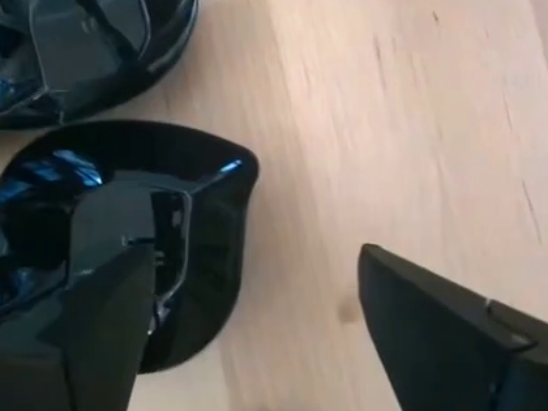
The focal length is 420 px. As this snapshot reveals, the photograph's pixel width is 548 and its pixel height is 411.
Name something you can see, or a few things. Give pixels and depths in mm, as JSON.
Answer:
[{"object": "leaf-shaped plate", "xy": [111, 239], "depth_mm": 115}]

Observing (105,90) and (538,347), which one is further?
(105,90)

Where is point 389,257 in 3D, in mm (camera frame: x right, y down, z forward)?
(26, 12, 102)

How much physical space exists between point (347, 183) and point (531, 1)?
79 mm

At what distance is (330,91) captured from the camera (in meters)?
0.142

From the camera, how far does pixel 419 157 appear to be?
144mm

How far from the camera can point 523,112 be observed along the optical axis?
5.70 inches

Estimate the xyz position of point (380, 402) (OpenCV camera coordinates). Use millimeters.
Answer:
(34, 64, 146)

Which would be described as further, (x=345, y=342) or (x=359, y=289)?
(x=345, y=342)

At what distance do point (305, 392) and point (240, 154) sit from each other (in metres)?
0.081

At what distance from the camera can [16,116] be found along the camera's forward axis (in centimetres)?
12.3

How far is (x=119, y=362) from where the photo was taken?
0.250 ft

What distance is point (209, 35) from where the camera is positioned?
5.48 inches

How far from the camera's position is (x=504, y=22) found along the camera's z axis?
14.4 centimetres

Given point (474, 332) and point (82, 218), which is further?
point (82, 218)

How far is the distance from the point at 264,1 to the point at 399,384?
4.59 inches

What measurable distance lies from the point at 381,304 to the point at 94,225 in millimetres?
77

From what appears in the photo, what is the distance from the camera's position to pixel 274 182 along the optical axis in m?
0.142
